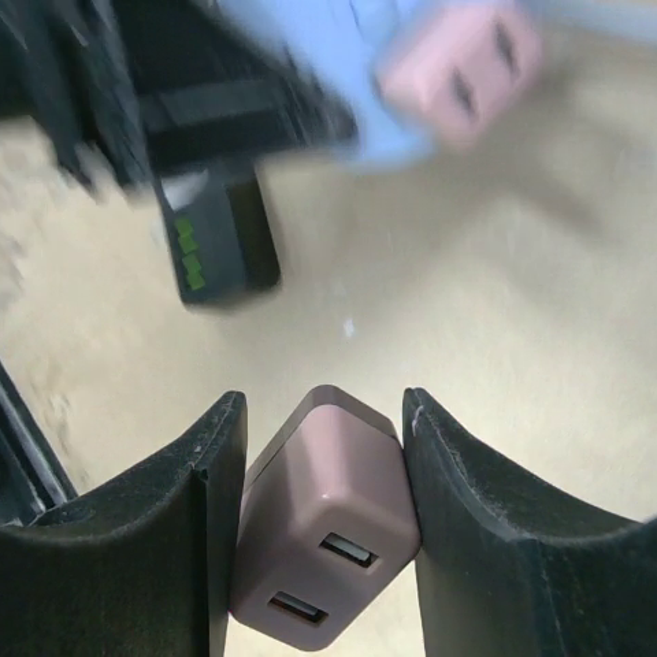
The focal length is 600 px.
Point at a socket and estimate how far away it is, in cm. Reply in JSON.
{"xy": [453, 71], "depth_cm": 17.9}
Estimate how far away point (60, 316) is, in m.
0.429
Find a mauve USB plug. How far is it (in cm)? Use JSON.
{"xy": [327, 519], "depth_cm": 11.2}
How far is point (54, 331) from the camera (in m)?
0.432
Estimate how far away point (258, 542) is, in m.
0.122
